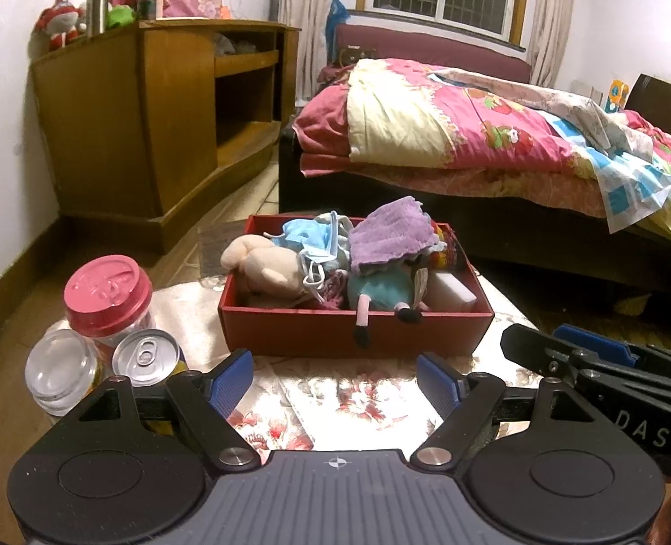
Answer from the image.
The spot at column 344, row 344 lies at roughly 344 millimetres from the camera.
The spot at column 142, row 127 lies at roughly 636 millimetres from the camera.
The spot at column 286, row 57 lies at roughly 1353 millimetres from the camera.
The spot at column 183, row 170 lies at roughly 849 millimetres from the camera.
The spot at column 474, row 10 lies at roughly 2193 millimetres from the camera.
